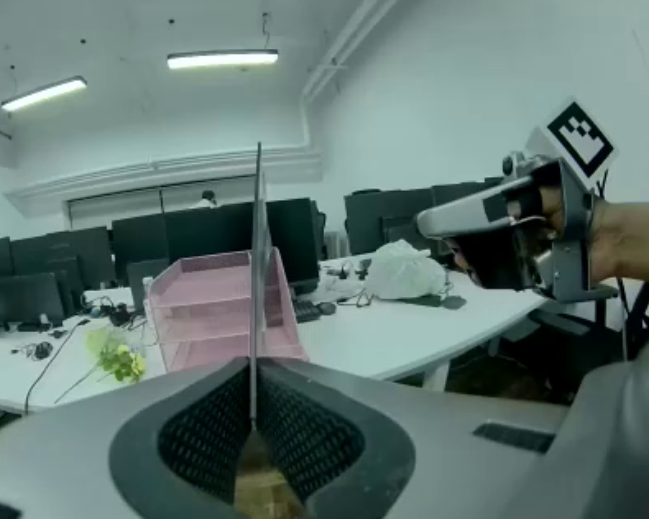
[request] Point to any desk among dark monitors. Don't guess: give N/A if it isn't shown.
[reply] (68, 349)
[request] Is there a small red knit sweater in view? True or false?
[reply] false
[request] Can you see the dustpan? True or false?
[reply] false
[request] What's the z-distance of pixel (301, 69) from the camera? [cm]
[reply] 317 cm
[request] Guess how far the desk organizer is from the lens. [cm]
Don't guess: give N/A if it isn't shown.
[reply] 46 cm
